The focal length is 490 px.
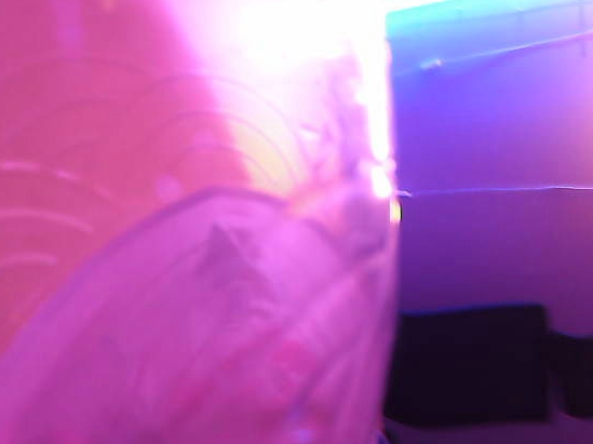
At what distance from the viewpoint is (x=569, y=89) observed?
1489mm

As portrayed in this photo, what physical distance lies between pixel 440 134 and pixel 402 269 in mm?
507

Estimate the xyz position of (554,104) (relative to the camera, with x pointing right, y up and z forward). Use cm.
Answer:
(78.7, 36.0, 151.4)

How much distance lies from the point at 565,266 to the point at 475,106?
0.594 meters

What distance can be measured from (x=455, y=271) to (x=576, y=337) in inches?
19.16

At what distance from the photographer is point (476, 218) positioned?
66.26 inches

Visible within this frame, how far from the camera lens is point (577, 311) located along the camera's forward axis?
163.9 cm

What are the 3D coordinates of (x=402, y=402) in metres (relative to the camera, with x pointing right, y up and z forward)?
(0.333, -0.567, 1.569)

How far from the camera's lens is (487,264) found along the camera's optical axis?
1707 mm

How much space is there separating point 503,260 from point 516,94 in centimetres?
54.8

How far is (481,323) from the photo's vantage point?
138.7cm

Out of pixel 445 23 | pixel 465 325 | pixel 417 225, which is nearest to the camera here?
pixel 465 325

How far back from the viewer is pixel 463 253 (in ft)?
5.664

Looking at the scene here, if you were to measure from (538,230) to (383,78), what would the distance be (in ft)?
2.356

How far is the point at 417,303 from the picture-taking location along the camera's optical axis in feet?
6.018

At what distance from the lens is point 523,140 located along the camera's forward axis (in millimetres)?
1573

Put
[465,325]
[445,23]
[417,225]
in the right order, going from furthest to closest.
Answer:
[417,225] → [445,23] → [465,325]

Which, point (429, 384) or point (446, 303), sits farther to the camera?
point (446, 303)

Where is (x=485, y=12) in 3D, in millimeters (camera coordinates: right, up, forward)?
(583, 647, 1522)

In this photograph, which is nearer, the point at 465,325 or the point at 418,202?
the point at 465,325

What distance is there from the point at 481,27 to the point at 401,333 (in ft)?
3.191

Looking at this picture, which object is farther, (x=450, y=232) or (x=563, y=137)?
(x=450, y=232)

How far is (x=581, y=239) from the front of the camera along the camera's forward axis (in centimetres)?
157.9
